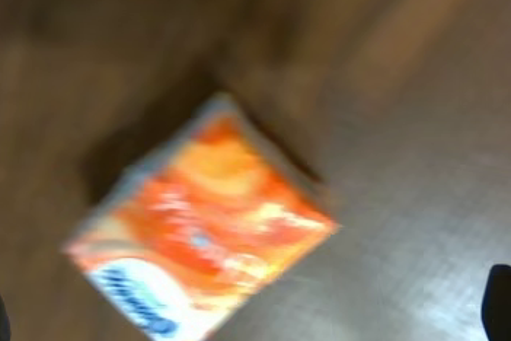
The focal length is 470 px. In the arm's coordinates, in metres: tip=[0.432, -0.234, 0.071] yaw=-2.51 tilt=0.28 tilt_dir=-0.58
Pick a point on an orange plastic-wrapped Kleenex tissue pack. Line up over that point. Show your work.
Orange plastic-wrapped Kleenex tissue pack: at (210, 219)
Spot straight below the gripper: (250, 232)
Gap right in the picture ~ -0.012 m
Gap up in the picture ~ 0.004 m
Picture right, in the arm's axes = (cos(yaw), sin(yaw)) = (cos(-2.51), sin(-2.51)) = (-0.807, -0.590)
Picture up, in the arm's axes = (-sin(yaw), cos(yaw)) = (0.590, -0.807)
Move = gap right * picture right + gap up * picture up = -0.012 * (-0.807, -0.590) + 0.004 * (0.590, -0.807) = (0.012, 0.004) m
New position = tip + move = (0.432, -0.234) + (0.012, 0.004) = (0.444, -0.230) m
Length of the move = sqrt(0.012**2 + 0.004**2) = 0.013 m
Lined up to begin with (within 0.02 m)? 0.013 < 0.02, so yes
